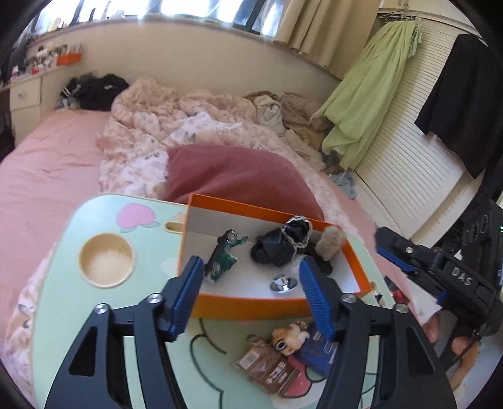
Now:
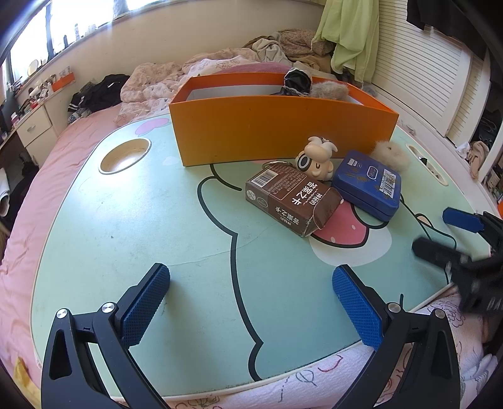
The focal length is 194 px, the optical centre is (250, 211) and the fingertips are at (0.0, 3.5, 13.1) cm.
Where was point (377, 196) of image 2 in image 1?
[325, 367]
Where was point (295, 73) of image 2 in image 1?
[298, 223]
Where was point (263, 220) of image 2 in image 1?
[244, 384]
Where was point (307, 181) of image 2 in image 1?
[279, 361]
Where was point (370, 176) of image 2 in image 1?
[326, 350]
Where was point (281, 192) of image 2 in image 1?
[260, 373]
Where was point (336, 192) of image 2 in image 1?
[297, 369]
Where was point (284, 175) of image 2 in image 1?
[264, 357]
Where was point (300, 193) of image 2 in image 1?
[272, 373]
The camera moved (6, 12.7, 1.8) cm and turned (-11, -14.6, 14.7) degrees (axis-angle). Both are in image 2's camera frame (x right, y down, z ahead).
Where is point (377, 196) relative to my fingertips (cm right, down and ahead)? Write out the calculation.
Same point in image 1: (325, 367)
Lens distortion: too large to triangulate
Depth by eye ≈ 13.1 cm
Right of the camera ≈ 10.2 cm
Down from the camera ≈ -1.3 cm
From the fingertips = (right, down, depth) − fingertips = (10.2, -1.3, 13.1) − (0.0, 3.5, 13.1) = (10.2, -4.8, 0.0) cm
Between the fingers? no
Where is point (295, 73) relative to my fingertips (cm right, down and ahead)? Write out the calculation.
Same point in image 1: (298, 223)
Lens distortion: too large to triangulate
Depth by eye ≈ 20.0 cm
Right of the camera ≈ 5.9 cm
Down from the camera ≈ -17.9 cm
From the fingertips = (right, down, depth) − fingertips = (5.9, -17.9, 20.0) − (0.0, 3.5, 13.1) = (5.9, -21.4, 6.9) cm
Between the fingers? no
